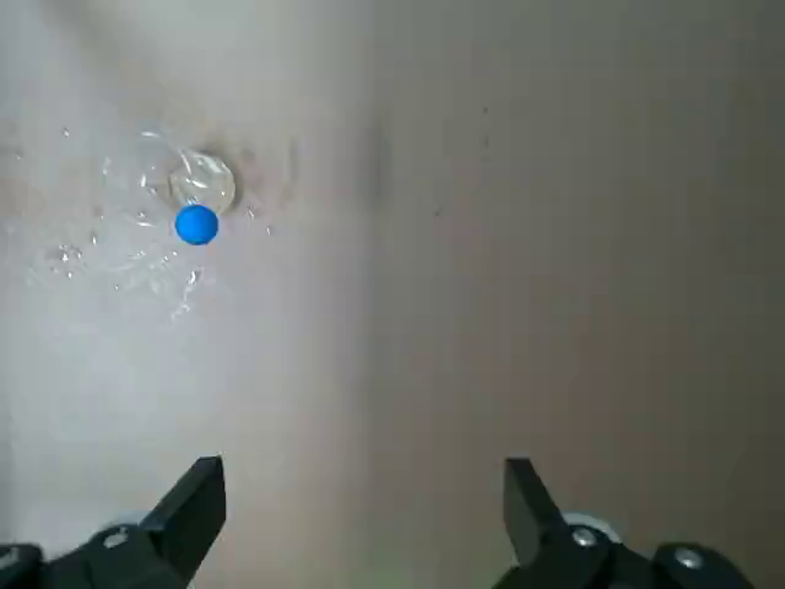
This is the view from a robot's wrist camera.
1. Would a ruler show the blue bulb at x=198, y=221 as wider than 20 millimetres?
Yes
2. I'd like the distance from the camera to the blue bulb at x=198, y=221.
The blue bulb at x=198, y=221 sits about 388 millimetres away.
